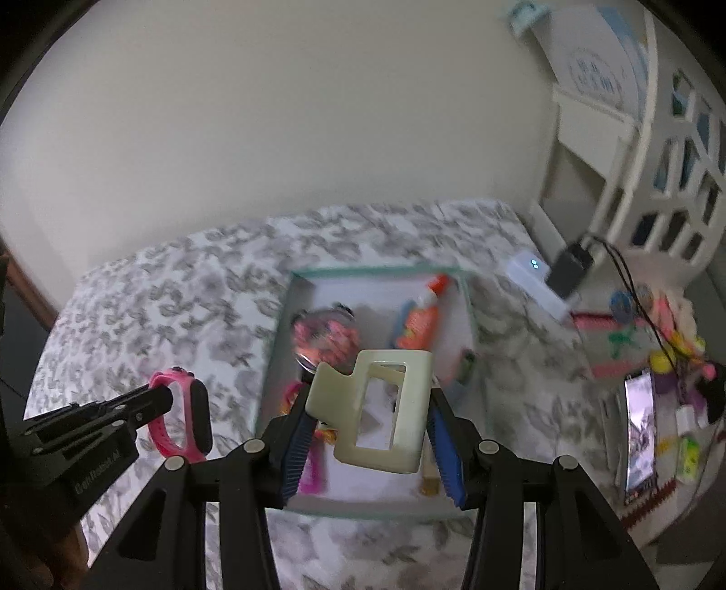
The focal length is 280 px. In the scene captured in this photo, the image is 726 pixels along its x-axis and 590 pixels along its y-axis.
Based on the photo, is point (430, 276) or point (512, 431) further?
point (430, 276)

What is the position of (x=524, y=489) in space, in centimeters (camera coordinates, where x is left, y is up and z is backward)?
(-4.5, -4.9, -6.0)

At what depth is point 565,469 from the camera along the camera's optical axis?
2.27 inches

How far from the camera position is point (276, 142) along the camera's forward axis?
41.9 cm

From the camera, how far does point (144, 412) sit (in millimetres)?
118

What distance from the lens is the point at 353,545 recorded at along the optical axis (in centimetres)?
20.1

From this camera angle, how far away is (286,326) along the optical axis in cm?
34.0

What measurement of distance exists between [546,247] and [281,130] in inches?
22.07

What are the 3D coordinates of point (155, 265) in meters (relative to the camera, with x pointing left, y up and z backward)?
(0.480, 0.122, -0.488)

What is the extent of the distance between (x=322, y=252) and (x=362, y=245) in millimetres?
65

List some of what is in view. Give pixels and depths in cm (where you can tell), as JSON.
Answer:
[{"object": "cream hair clip", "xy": [386, 409], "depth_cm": 28.1}, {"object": "phone", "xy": [640, 436]}, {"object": "white box", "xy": [536, 282], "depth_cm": 33.4}, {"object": "round pink toy", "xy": [325, 338], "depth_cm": 27.5}, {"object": "orange glue bottle", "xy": [422, 322], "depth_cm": 31.3}, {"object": "black cable", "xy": [630, 288]}]

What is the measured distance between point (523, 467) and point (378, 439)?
213 millimetres

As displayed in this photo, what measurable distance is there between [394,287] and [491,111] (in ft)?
1.258

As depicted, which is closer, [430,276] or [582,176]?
[430,276]

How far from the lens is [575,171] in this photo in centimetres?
43.0

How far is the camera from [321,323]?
0.287 meters

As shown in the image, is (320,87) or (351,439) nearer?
(351,439)

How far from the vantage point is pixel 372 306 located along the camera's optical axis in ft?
1.181
